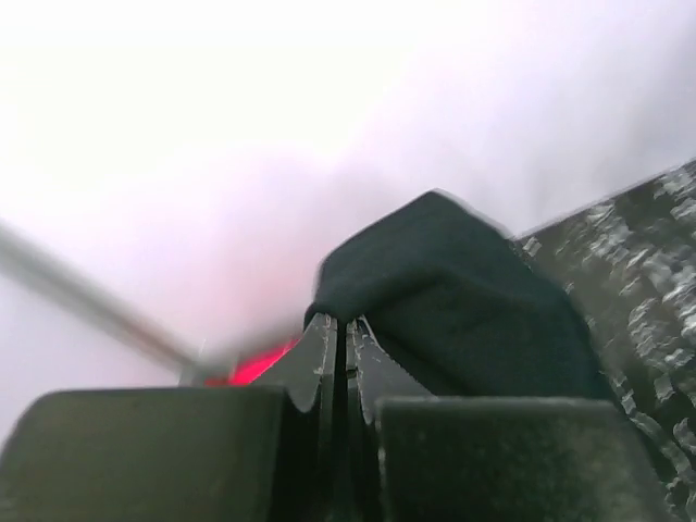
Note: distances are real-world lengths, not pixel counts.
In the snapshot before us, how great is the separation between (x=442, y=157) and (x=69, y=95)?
0.44 metres

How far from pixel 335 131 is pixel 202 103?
0.15 m

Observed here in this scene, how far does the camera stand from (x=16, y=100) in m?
0.40

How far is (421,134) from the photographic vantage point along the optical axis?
55.2 centimetres

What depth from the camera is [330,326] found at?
0.13 m

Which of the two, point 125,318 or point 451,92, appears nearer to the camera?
point 451,92

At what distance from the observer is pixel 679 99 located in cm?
62.8

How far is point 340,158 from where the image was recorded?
1.790 ft

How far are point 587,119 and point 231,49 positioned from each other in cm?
50.0

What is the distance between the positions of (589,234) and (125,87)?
709mm

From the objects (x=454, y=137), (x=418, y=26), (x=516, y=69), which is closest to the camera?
(x=418, y=26)

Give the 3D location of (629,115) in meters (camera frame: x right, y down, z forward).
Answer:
(0.417, -0.222, 0.625)

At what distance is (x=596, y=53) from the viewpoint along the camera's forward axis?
0.53 meters

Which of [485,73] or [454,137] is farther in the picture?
[454,137]

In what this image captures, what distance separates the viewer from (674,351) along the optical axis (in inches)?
22.37

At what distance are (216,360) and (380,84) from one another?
1.785ft

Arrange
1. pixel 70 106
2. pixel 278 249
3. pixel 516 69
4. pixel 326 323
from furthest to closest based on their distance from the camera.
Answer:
pixel 278 249
pixel 516 69
pixel 70 106
pixel 326 323

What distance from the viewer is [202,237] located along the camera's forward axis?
578 mm

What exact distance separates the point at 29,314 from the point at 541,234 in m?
0.78

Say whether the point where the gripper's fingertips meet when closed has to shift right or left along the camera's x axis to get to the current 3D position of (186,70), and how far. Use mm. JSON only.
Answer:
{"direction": "left", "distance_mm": 161}

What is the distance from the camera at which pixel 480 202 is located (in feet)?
2.22

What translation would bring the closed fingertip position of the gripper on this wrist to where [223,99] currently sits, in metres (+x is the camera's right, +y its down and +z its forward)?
(-0.133, -0.196, 0.302)

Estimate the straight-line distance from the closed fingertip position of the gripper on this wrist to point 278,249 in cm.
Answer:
49.6

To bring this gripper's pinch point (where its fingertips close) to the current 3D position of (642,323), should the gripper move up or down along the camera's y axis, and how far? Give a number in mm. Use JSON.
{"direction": "down", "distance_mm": 65}

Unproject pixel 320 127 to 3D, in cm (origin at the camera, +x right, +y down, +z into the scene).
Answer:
(-3.5, -16.4, 50.6)

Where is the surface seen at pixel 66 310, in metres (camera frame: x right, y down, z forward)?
(-0.382, 0.062, 0.567)

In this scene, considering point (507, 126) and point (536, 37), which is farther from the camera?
point (507, 126)
